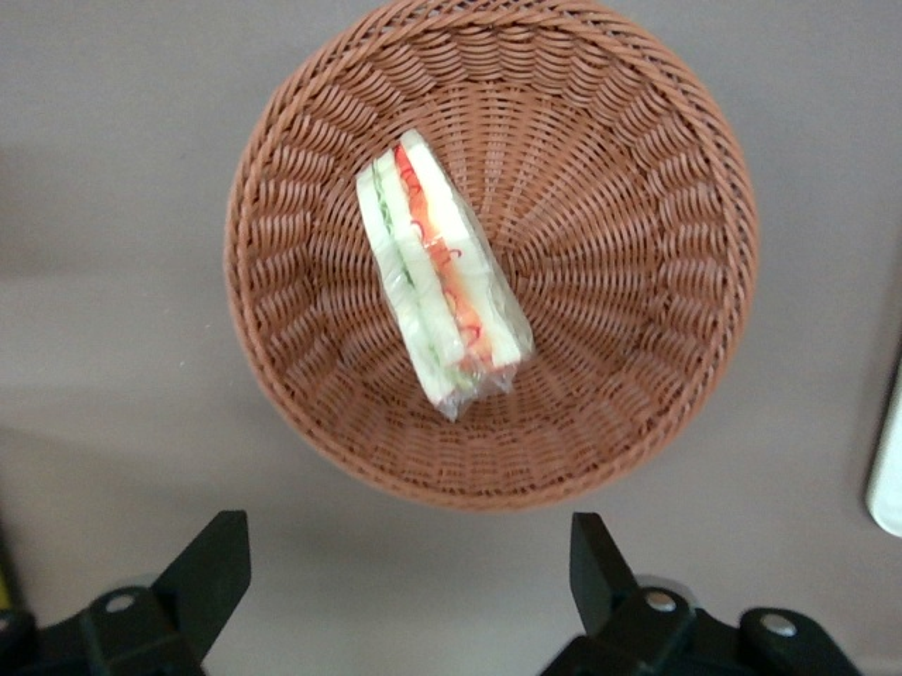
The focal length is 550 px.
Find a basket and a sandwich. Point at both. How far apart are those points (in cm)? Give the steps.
Basket: at (620, 282), depth ~ 34.0 cm
Sandwich: at (440, 282), depth ~ 25.8 cm
Gap across the image ~ 11.1 cm
Depth gap = 34.0 - 25.8 = 8.2 cm
Total distance = sqrt(gap across the image**2 + depth gap**2) = sqrt(11.1**2 + 8.2**2) = 13.8 cm
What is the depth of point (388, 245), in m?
0.281
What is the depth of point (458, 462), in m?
0.366
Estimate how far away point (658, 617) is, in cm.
9.9
